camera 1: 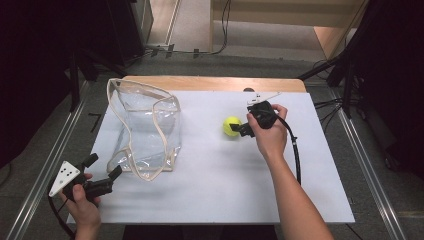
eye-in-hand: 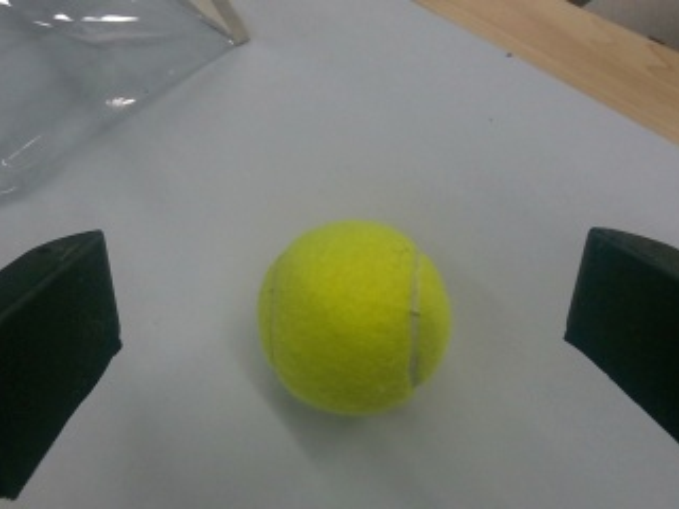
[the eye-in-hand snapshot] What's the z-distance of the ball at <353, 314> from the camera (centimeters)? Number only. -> 13
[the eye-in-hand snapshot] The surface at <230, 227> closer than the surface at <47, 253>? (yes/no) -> no
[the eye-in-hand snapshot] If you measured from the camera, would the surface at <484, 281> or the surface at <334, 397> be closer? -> surface at <334, 397>
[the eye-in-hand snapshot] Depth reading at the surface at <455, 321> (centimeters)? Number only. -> 20
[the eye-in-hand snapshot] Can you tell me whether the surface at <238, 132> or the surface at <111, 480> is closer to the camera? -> surface at <111, 480>
